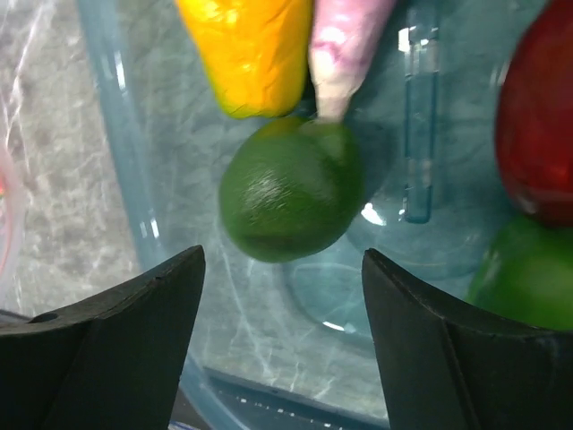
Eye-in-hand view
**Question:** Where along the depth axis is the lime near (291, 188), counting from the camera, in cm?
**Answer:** about 14.8 cm

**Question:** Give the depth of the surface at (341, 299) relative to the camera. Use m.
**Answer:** about 0.231 m

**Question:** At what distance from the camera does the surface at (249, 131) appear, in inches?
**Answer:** about 8.6 in

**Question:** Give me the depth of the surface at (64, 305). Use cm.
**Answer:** about 39.6 cm

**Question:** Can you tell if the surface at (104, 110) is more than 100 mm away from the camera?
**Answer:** yes

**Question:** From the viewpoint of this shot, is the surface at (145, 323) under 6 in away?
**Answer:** yes

